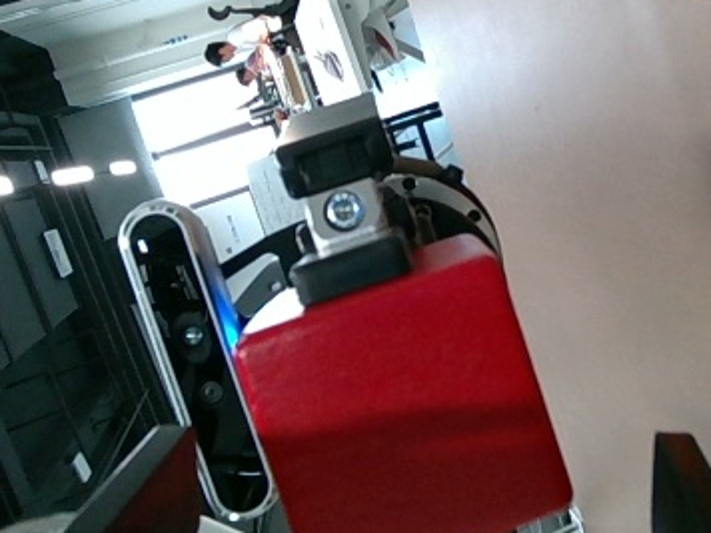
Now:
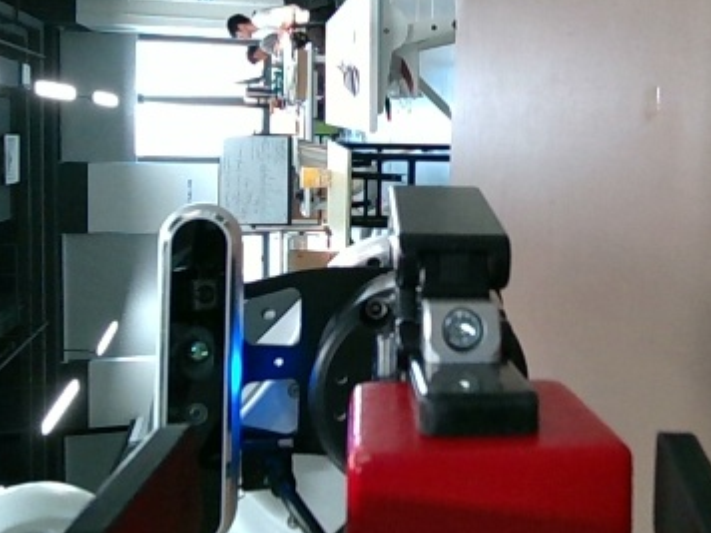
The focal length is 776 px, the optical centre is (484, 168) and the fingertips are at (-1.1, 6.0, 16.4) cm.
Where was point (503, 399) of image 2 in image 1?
[367, 250]
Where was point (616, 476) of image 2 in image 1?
[488, 286]
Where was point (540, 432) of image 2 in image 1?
[413, 272]
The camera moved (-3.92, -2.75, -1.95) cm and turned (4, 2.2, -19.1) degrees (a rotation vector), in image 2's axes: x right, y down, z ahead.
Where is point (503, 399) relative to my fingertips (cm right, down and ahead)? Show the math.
In image 1: (367, 250)
Lens distortion: small
Without the rotation = (367, 250) rotated by (-4, -2.2, 19.1) degrees = (306, 256)
Disparity in x = 306 - 503 = -197 px
Pixels from centre = 306 - 484 = -178 px
Depth = (focal length · move right - pixels from centre · move ahead) / disparity = (776 · (-3.92) - (-178) · (-1.95)) / (-197) = (-3041.92 - 347.1) / (-197) = -3389.02 / (-197) = 17.2 cm
Right of the camera = (x - centre x) · depth / focal length = (503 - 484) · 17.2 / 776 = 0.4 cm
Down from the camera = (y - centre y) · depth / focal length = (399 - 168) · 17.2 / 776 = 5.1 cm
Offset = (right, down, depth) - fingertips = (0.4, 5.1, 17.2) - (-1.1, 6.0, 16.4) = (1.5, -0.9, 0.8) cm
Between the fingers? maybe
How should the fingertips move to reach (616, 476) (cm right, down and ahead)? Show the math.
In image 1: (488, 286)
Lens distortion: small
Without the rotation = (488, 286) rotated by (-4, -2.2, 19.1) degrees = (410, 331)
Disparity in x = 410 - 616 = -206 px
Pixels from centre = 410 - 484 = -74 px
Depth = (focal length · move right - pixels from centre · move ahead) / disparity = (776 · (-3.92) - (-74) · (-1.95)) / (-206) = (-3041.92 - 144.3) / (-206) = -3186.22 / (-206) = 15.5 cm
Right of the camera = (x - centre x) · depth / focal length = (616 - 484) · 15.5 / 776 = 2.6 cm
Down from the camera = (y - centre y) · depth / focal length = (476 - 168) · 15.5 / 776 = 6.2 cm
Offset = (right, down, depth) - fingertips = (2.6, 6.2, 15.5) - (-1.1, 6.0, 16.4) = (3.7, 0.2, -0.9) cm
Between the fingers? maybe
